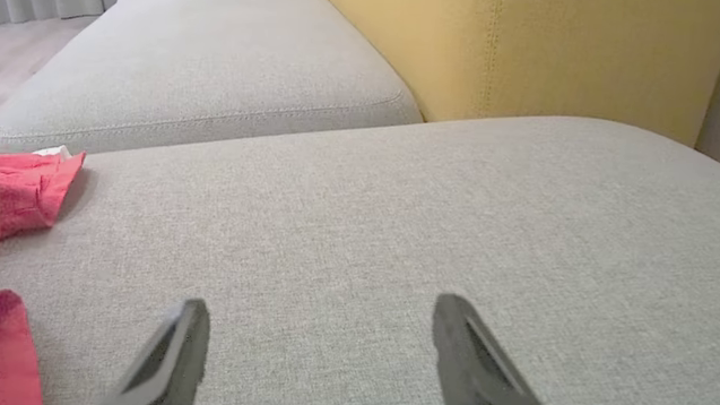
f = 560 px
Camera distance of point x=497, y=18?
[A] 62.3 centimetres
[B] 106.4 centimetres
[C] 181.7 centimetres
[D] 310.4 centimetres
A
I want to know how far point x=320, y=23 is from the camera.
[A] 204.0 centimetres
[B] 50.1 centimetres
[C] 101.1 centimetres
C
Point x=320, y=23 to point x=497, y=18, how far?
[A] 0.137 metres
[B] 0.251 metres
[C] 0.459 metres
C
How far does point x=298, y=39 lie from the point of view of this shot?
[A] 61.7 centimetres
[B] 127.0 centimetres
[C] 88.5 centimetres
C
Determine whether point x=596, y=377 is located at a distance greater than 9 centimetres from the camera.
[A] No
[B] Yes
B
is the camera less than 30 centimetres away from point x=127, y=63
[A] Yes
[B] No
B
